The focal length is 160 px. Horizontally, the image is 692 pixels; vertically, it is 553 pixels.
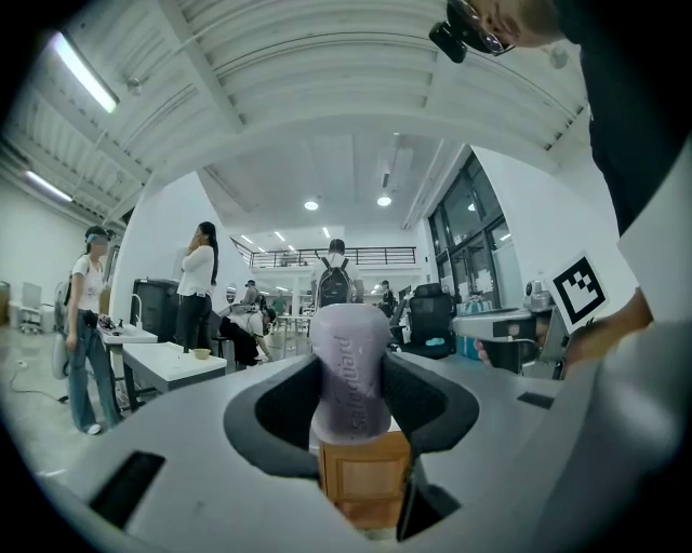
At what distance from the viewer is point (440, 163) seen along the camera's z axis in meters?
3.756

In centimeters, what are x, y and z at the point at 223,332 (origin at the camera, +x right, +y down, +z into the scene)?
(-158.7, 73.1, 173.5)

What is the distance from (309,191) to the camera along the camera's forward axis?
5.269 metres

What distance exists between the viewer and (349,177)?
15.788 feet

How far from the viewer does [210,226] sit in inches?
47.72

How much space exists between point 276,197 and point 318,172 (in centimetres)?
186.5

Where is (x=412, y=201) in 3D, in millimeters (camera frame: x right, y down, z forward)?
(2445, -2777, 5570)

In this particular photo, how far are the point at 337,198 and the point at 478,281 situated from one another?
203.56 inches

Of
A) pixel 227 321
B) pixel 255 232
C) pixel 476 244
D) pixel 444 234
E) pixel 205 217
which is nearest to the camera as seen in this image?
pixel 227 321

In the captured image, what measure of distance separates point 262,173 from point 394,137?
3.977 metres

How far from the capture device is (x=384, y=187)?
14.988 feet

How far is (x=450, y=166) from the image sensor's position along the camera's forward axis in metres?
3.564

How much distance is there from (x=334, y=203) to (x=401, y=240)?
10.224ft

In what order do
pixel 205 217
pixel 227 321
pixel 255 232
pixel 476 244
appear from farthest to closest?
pixel 255 232 > pixel 476 244 > pixel 205 217 > pixel 227 321

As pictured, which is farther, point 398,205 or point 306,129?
point 398,205

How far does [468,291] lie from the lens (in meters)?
3.734

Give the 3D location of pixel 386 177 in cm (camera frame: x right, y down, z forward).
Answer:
(113.4, -282.5, 422.8)

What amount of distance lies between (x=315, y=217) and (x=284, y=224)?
139.4 cm

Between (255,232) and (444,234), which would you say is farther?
(255,232)

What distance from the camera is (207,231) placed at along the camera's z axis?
1183 millimetres

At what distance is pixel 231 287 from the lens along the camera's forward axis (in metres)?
3.586

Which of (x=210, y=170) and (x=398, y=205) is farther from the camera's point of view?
(x=398, y=205)

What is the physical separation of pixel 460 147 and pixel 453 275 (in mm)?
3612
